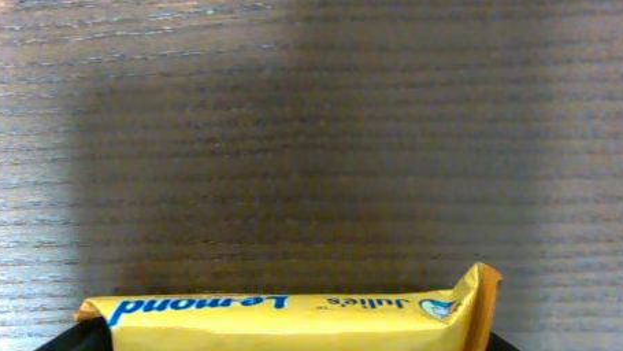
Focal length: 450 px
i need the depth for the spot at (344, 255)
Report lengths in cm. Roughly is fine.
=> 9
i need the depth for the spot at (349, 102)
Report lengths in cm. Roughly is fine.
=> 9
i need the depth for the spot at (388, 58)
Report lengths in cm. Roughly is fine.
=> 9
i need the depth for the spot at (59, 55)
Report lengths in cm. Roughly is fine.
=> 8
